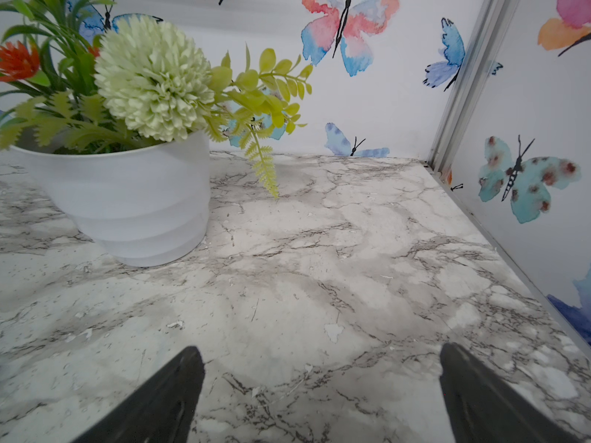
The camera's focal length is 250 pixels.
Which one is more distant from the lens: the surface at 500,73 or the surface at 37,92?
surface at 500,73
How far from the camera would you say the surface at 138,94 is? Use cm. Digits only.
15
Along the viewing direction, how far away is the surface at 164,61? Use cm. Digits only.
14
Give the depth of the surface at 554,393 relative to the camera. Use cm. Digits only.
17
